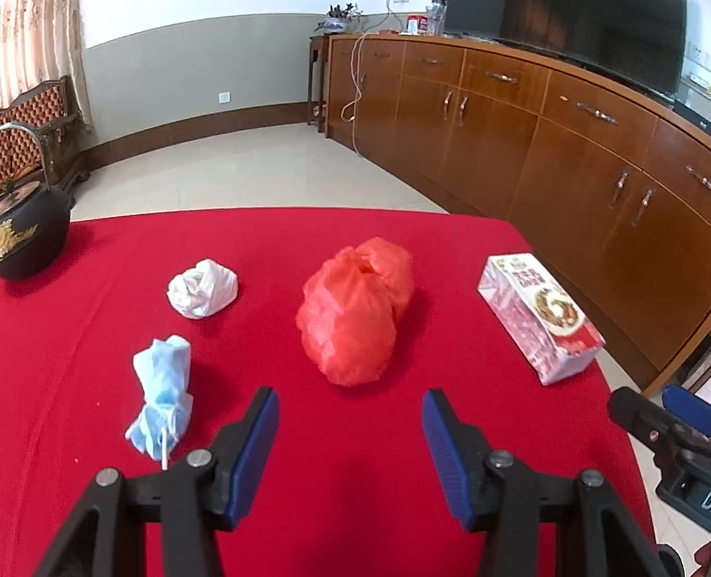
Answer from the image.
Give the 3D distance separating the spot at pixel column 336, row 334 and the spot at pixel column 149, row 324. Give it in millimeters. ~160 millimeters
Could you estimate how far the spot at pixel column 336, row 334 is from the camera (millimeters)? ~174 millimeters
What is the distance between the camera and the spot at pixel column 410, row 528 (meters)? ~0.131 meters
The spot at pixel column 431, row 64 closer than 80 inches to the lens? yes
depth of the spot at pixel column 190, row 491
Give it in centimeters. ~5.7 centimeters
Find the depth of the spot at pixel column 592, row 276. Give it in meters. ~0.840 meters
